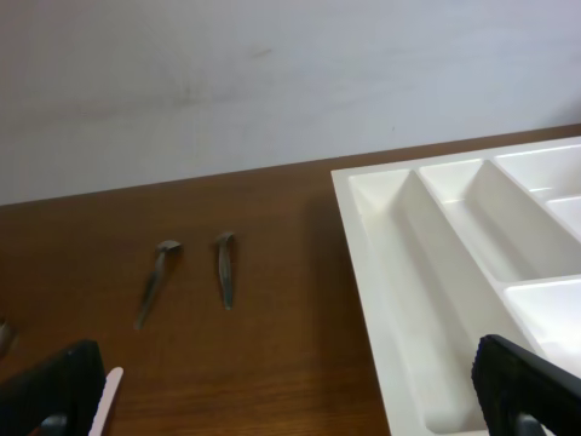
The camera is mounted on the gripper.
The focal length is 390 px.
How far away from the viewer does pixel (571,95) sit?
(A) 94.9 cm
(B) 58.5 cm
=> B
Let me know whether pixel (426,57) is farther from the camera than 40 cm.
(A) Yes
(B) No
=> A
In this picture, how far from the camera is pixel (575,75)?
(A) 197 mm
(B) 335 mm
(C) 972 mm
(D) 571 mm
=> D
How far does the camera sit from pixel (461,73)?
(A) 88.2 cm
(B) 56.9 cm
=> B
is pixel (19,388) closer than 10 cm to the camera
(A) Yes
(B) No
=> A
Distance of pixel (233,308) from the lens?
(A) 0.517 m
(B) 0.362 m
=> B
